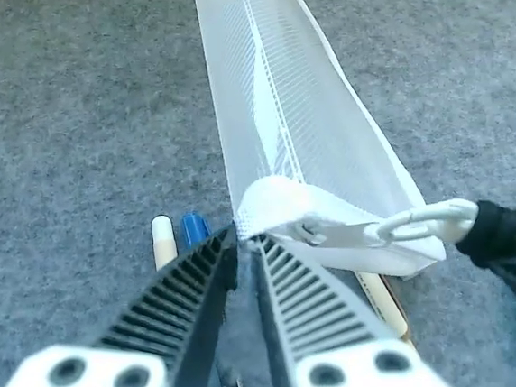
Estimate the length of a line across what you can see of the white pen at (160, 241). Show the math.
Actual size ~ 1.2 cm
Endpoints: (153, 243), (174, 240)
Apparent size = sqrt((174 - 153)**2 + (243 - 240)**2) = 21 px
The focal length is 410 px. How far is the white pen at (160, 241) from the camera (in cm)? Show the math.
Depth = focal length * actual size / apparent size = 410 * 1.2 / 21 = 23.4 cm
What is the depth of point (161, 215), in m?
0.24
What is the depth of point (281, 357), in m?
0.08
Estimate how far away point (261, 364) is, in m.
0.20
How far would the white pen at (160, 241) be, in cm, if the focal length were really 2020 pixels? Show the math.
Depth = focal length * actual size / apparent size = 2020 * 1.2 / 21 = 115.4 cm
